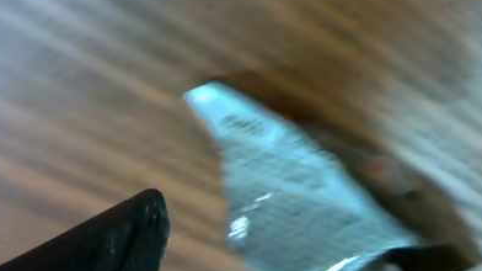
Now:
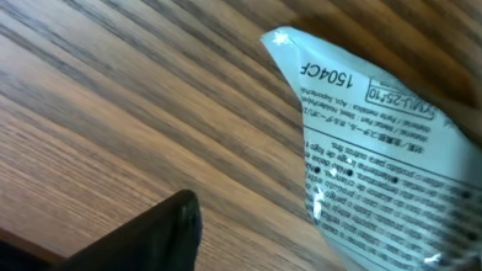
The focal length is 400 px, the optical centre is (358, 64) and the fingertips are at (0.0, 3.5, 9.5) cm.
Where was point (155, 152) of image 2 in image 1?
[77, 209]
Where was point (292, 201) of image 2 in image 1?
[212, 237]
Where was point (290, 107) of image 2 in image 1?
[209, 156]
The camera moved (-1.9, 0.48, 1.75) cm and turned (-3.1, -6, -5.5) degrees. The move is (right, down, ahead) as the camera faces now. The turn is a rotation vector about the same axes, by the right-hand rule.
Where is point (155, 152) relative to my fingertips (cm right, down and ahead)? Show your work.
In image 1: (77, 209)
Lens distortion: small, but the shift is too small to rely on once the turn is undone
Depth by eye ~ 12.6 cm
Right of the camera = (x - centre x) * depth / focal length = (155 - 358) * 12.6 / 400 = -6.4 cm
Down from the camera = (y - centre y) * depth / focal length = (152 - 64) * 12.6 / 400 = 2.8 cm
From the fingertips = (right, down, depth) - fingertips = (-6.4, 2.8, 12.6) - (0.0, 3.5, 9.5) = (-6.4, -0.7, 3.1) cm
Between the fingers? no
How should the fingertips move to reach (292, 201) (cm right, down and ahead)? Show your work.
In image 1: (212, 237)
Lens distortion: small
Without the rotation = (212, 237) rotated by (3.1, 6, 5.5) degrees = (246, 195)
Parallax in x = 246 - 292 = -46 px
Pixels from centre = 246 - 358 = -112 px
Depth = (focal length * move right - pixels from centre * move ahead) / parallax = (400 * (-1.9) - (-112) * 1.75) / (-46) = (-760 - (-196)) / (-46) = -564 / (-46) = 12.3 cm
Right of the camera = (x - centre x) * depth / focal length = (292 - 358) * 12.3 / 400 = -2.0 cm
Down from the camera = (y - centre y) * depth / focal length = (201 - 64) * 12.3 / 400 = 4.2 cm
From the fingertips = (right, down, depth) - fingertips = (-2.0, 4.2, 12.3) - (0.0, 3.5, 9.5) = (-2.0, 0.7, 2.8) cm
Between the fingers? no
